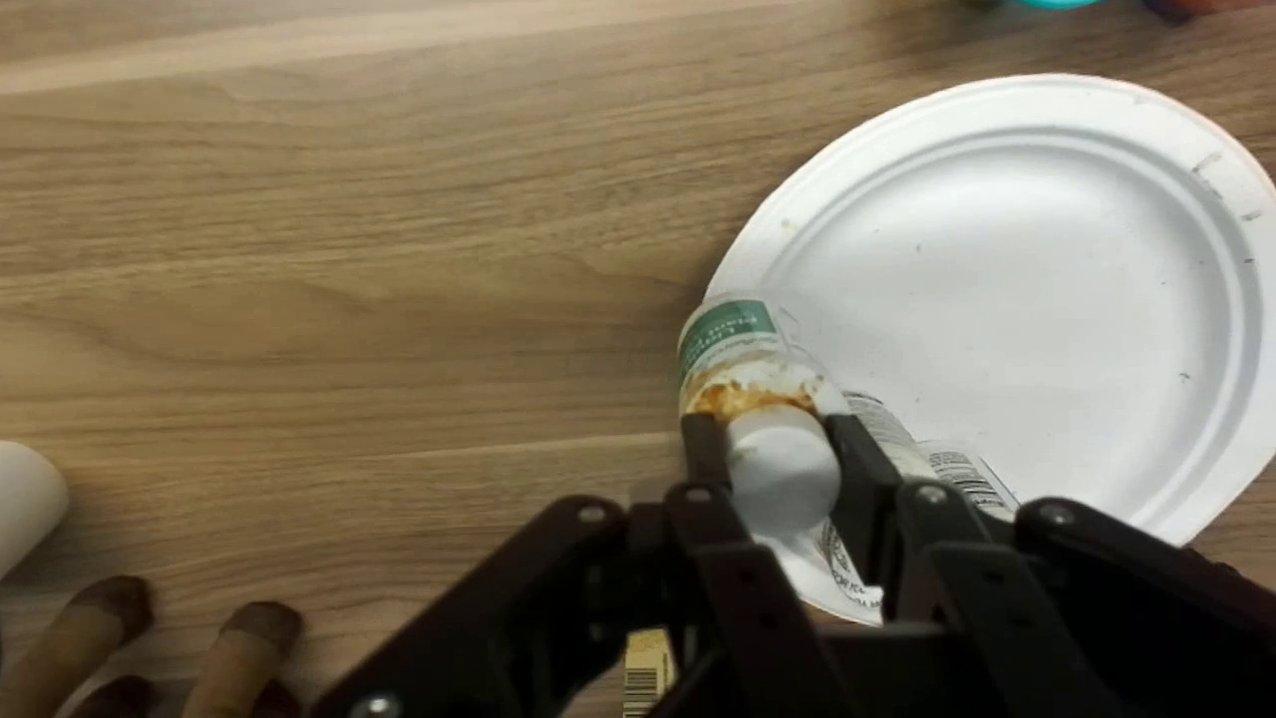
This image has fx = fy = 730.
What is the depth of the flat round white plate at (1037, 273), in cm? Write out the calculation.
Actual size ~ 13.7 cm
Edges: (950, 439), (1155, 92)
Size in the image = sqrt((1155 - 950)**2 + (439 - 92)**2) = 403 px
Depth = focal length * actual size / size in the image = 730 * 13.7 / 403 = 24.8 cm
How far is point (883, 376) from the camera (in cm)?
28.5
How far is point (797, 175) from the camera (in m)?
0.24
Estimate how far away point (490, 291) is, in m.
0.28
